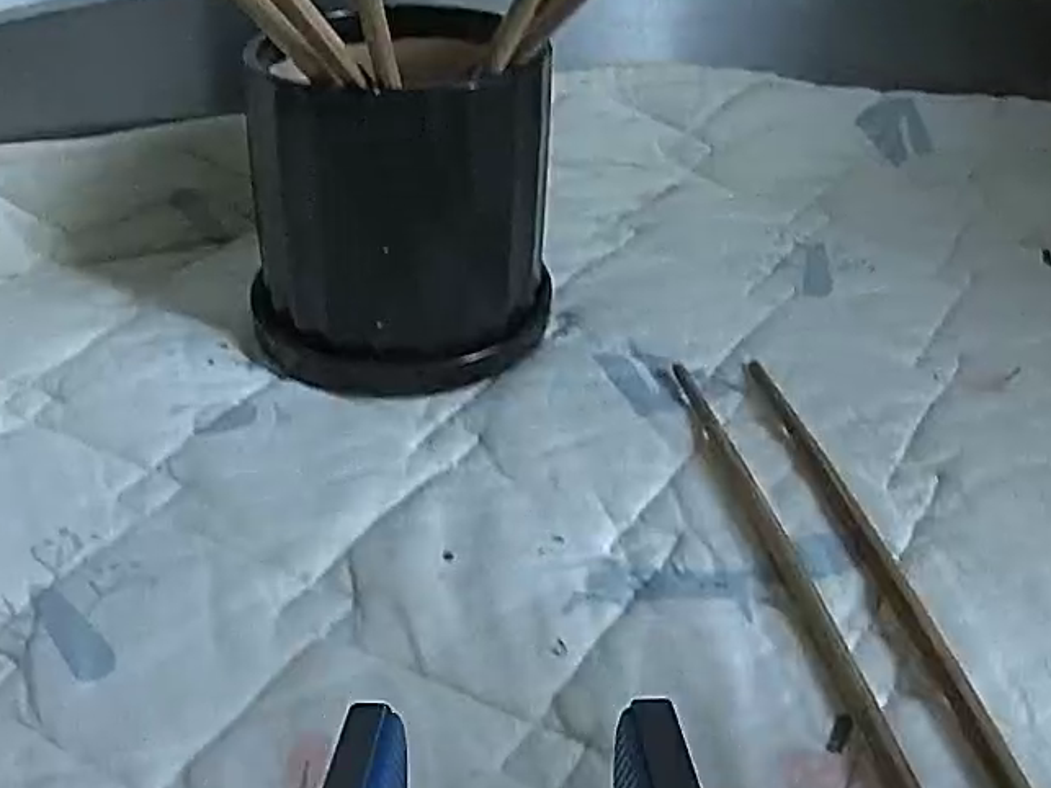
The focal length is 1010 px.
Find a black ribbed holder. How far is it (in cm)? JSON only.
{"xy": [394, 205], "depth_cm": 30.3}
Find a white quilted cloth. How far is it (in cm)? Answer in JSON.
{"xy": [4, 589], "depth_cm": 26.5}
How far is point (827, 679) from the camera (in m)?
0.249
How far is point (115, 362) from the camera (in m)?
0.351
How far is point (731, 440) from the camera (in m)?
0.326
